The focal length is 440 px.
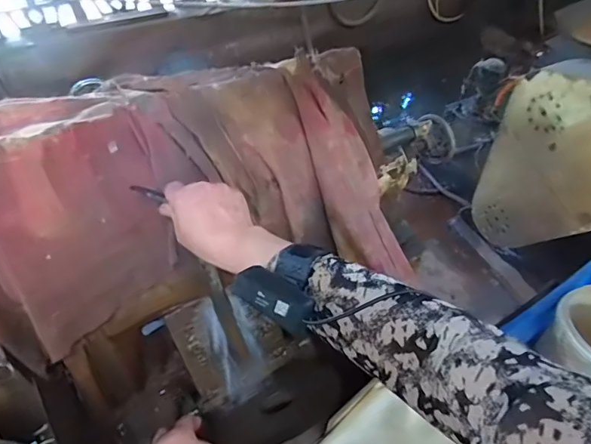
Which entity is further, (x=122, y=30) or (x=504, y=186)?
(x=122, y=30)

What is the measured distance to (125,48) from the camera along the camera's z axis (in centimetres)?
234.6

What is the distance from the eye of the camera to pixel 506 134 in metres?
1.425

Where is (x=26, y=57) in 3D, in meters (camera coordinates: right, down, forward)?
(-1.275, -0.785, 2.174)

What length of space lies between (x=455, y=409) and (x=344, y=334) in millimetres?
106

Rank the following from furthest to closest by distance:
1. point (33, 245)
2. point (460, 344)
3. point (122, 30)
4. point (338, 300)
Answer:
1. point (122, 30)
2. point (33, 245)
3. point (338, 300)
4. point (460, 344)

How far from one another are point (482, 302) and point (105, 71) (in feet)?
7.149

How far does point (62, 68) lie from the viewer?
7.457 feet

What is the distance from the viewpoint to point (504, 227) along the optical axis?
1.609 m

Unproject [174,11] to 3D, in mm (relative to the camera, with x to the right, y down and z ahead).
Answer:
(-615, -1075, 2283)

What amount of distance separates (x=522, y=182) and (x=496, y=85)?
798 millimetres

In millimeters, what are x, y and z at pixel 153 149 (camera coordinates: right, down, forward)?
(-170, -87, 540)

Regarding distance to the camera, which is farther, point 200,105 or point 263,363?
point 263,363

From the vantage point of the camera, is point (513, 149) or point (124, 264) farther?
point (513, 149)

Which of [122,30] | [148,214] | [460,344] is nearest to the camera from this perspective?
[460,344]

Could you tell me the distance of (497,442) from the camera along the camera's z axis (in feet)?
0.837

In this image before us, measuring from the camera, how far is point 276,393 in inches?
27.35

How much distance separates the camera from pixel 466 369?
287mm

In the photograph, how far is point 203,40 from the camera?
2.361 m

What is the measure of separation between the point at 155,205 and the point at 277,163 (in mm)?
170

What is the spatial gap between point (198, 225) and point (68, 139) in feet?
0.618

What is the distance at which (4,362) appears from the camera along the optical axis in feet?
1.770

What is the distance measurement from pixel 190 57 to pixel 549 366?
2.479 m
